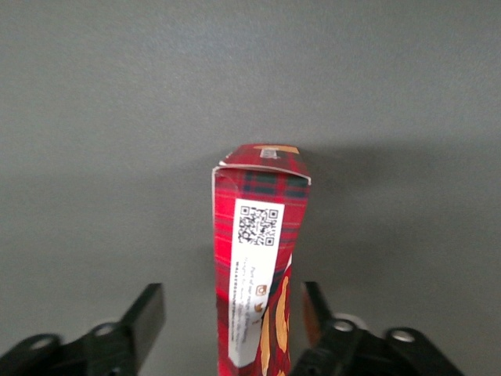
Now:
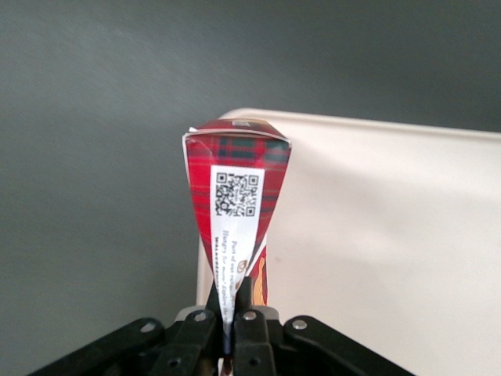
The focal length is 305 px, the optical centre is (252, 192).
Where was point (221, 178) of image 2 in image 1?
moved
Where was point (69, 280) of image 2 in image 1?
[456, 274]
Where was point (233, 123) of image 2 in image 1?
moved
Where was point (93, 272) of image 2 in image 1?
[488, 256]
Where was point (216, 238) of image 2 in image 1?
moved
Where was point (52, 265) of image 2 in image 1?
[432, 260]
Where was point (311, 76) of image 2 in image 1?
out of view
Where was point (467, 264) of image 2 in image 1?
out of view
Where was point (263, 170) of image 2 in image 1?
moved
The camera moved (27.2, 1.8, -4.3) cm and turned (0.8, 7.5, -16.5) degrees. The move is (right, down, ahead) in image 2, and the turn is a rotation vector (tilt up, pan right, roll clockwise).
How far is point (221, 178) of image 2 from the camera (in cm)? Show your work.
Match in image 1: it moved, so can't triangulate
Depth by eye ~ 11.6 cm
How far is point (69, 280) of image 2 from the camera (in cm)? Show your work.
Match in image 1: (456, 274)
Lens distortion: small
With the camera's turn undone = (456, 274) rotated by (-0.8, -7.5, 16.5) degrees = (375, 319)
Disparity in x = 375 - 69 = 306 px
Pixels from centre = 375 - 252 = 123 px
Depth = (focal length * move right - pixels from centre * move ahead) / disparity = (305 * 27.2 - 123 * (-4.3)) / 306 = (8296 - (-528.9)) / 306 = 8824.9 / 306 = 28.8 cm
